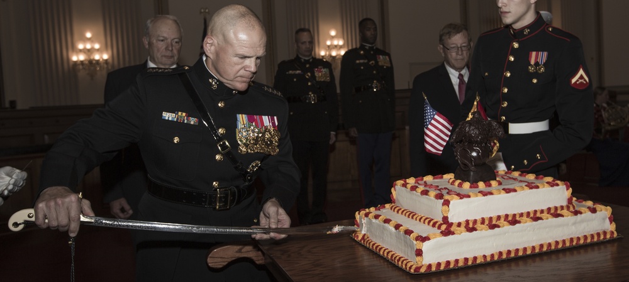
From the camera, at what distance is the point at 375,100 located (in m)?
5.32

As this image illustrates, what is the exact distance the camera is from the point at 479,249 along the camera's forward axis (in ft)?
4.73

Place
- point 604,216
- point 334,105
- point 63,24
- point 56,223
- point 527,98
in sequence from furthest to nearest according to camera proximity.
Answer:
point 63,24 > point 334,105 > point 527,98 > point 604,216 > point 56,223

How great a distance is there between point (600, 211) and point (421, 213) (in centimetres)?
58

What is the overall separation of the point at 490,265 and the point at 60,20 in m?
8.76

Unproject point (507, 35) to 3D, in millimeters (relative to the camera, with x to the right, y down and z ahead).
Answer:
(838, -458, 2291)

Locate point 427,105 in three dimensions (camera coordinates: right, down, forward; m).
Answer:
(0.69, -0.22, 3.23)

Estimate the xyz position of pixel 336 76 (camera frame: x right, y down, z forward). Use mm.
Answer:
(423, -1216, 10023)

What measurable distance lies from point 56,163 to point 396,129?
5.47 meters

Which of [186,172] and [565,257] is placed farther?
[186,172]

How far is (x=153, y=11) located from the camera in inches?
355

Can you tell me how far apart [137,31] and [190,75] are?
7677 millimetres

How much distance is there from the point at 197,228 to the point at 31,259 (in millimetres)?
3388

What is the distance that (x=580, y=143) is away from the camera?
1952 mm

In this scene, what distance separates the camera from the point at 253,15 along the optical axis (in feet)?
5.65

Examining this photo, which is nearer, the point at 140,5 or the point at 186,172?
the point at 186,172

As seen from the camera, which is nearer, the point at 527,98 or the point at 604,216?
the point at 604,216

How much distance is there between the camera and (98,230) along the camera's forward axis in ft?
16.9

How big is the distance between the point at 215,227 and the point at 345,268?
0.40 meters

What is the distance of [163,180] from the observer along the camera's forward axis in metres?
1.82

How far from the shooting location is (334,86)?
5.38 meters

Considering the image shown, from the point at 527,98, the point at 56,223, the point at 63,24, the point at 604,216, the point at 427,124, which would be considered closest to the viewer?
the point at 56,223

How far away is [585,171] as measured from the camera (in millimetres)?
6961
